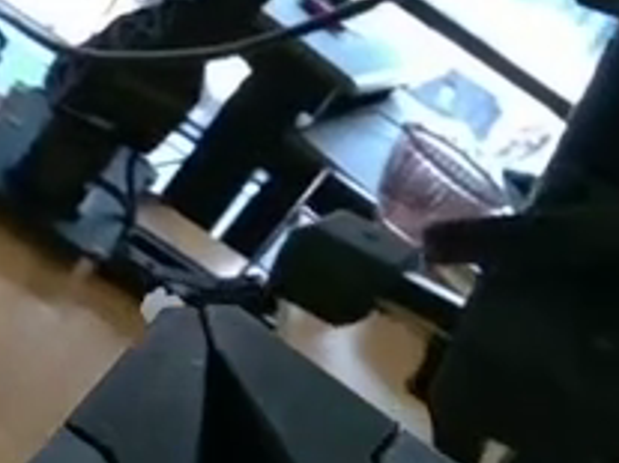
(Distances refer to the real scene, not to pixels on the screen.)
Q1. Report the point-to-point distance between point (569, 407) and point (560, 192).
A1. 7.1cm.

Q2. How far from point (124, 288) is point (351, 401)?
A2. 63.8cm.

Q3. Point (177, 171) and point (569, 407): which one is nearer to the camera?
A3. Point (569, 407).

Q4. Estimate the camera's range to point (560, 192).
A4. 32.6cm.

